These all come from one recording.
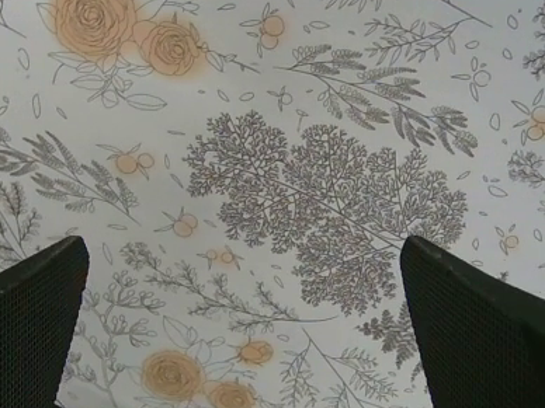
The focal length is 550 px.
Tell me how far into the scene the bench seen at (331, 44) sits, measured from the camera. 26.9 centimeters.
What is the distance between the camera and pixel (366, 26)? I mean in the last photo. 26.6 centimeters.
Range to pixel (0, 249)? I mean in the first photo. 31.6 centimeters.
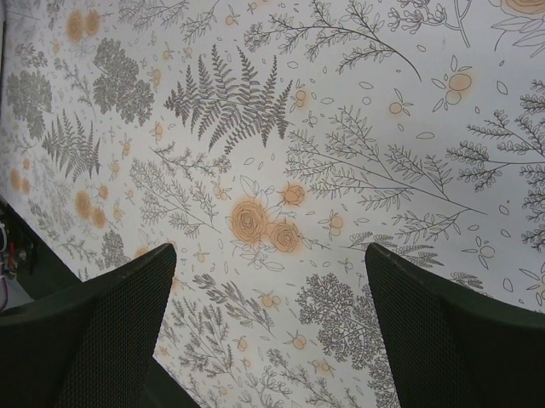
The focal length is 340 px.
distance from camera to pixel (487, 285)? 22.1 centimeters.
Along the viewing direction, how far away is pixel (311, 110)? 27.4 centimeters.
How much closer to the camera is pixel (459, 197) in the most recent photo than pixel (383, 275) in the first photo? 9.5 centimeters.
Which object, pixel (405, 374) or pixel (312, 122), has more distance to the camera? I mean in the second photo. Pixel (312, 122).
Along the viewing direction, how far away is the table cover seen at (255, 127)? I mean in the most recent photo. 30.5 centimeters.
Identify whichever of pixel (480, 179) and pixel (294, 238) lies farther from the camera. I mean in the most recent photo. Pixel (294, 238).
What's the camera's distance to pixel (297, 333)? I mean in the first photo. 33.6 centimeters.
